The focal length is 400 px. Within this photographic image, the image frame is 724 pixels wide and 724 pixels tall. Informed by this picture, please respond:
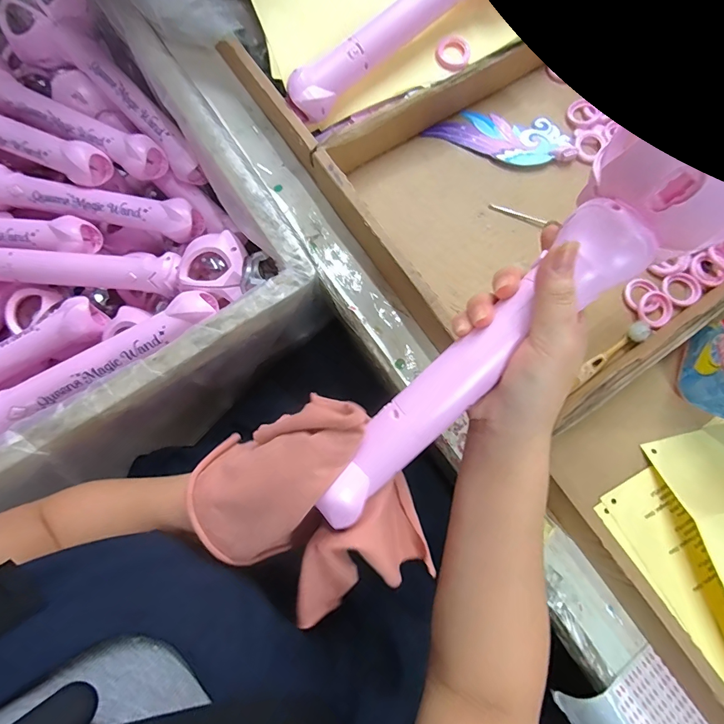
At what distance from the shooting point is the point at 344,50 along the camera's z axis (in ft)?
1.313

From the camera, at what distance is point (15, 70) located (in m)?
0.555

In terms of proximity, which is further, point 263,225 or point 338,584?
point 263,225

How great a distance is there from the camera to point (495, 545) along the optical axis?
10.20 inches

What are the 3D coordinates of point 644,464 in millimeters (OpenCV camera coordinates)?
(269, 98, 381)

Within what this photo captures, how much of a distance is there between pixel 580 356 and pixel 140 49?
0.564m

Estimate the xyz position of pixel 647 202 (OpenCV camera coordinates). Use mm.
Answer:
(151, -84, 211)

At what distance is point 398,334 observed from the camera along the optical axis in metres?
0.415

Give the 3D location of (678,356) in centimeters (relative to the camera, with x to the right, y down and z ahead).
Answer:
(32.2, -0.5, 40.6)

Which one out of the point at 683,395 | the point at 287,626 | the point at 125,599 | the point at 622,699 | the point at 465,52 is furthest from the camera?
the point at 465,52

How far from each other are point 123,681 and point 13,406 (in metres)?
0.318

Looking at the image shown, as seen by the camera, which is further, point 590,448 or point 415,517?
point 590,448

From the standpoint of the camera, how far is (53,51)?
1.710 ft

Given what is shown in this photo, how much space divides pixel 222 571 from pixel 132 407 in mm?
216

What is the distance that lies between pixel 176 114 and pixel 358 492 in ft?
1.497

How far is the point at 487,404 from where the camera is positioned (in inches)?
9.97

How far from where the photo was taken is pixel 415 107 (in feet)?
1.394

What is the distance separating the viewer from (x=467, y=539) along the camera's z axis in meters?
0.275

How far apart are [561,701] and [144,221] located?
26.09 inches

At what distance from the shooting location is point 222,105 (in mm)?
476

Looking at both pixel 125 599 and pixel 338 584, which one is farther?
pixel 338 584

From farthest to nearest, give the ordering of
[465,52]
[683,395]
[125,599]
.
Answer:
[465,52] → [683,395] → [125,599]

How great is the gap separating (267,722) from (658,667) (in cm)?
34.6
